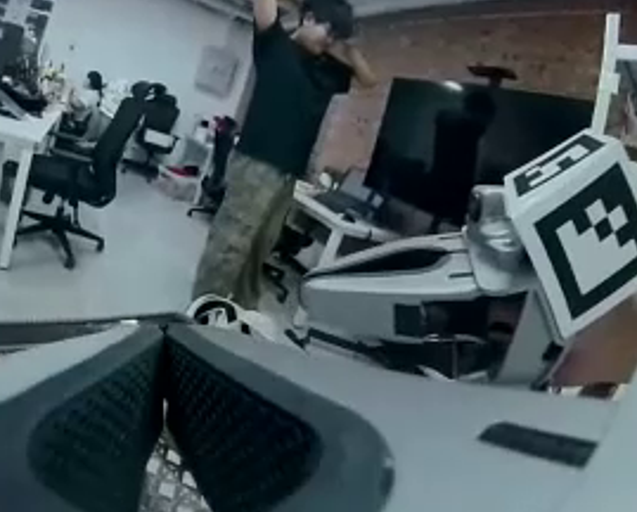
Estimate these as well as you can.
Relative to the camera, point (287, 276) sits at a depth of 3.20 m.
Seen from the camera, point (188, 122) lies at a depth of 4.38 m.
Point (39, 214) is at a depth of 1.79 m.
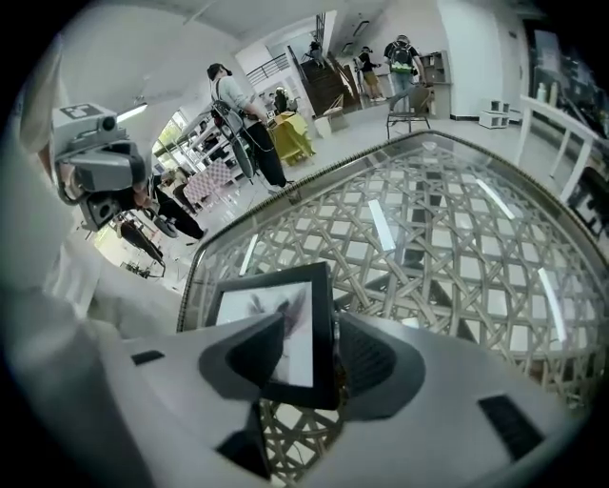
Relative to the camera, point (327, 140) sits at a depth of 2.37 m.
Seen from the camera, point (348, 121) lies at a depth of 2.53 m.
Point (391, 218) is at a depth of 0.16 m.
